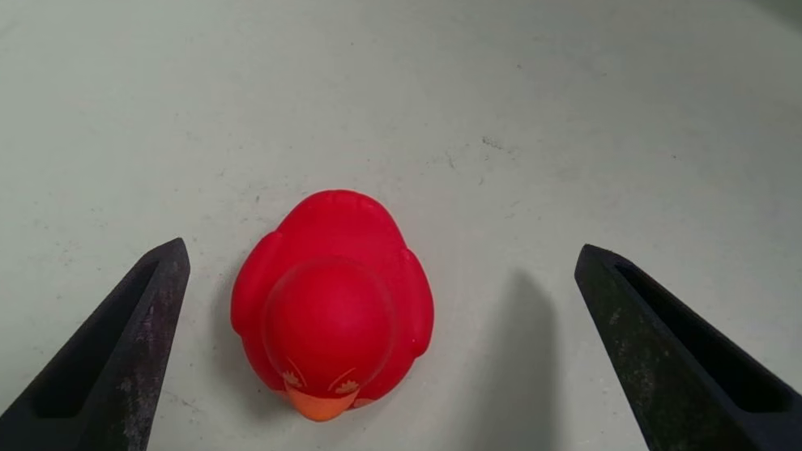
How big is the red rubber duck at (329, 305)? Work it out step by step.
Real size ≈ 4.5 cm
Opposite edges: (280, 224), (384, 394)
Size in the image = sqrt((384 - 280)^2 + (394 - 224)^2) = 199 px
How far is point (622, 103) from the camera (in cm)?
15.8
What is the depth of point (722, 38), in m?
0.167
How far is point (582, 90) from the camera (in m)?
0.159
